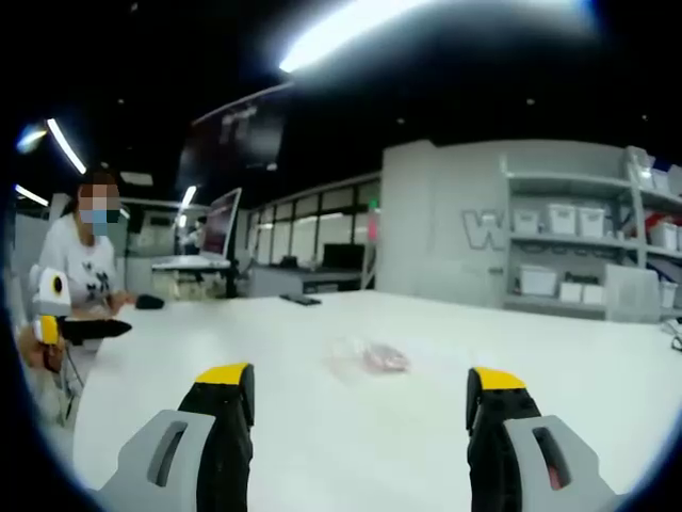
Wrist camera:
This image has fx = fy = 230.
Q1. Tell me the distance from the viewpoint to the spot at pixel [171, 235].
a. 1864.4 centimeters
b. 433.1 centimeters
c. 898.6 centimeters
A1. b.

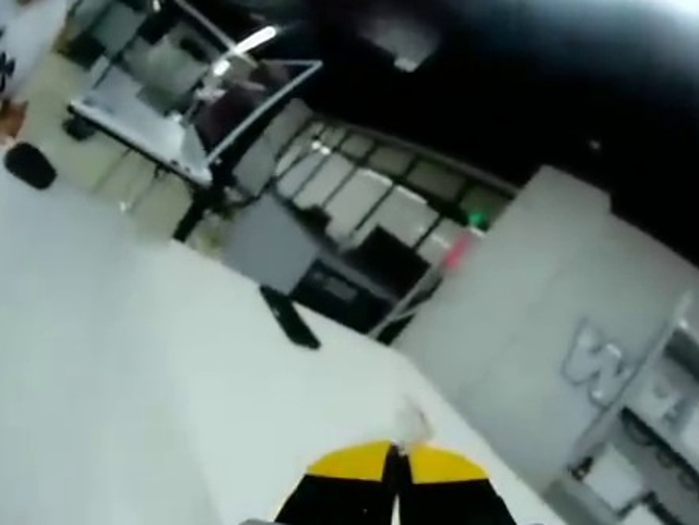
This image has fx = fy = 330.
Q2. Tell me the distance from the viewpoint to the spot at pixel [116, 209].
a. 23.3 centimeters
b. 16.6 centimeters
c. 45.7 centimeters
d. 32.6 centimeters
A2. c.

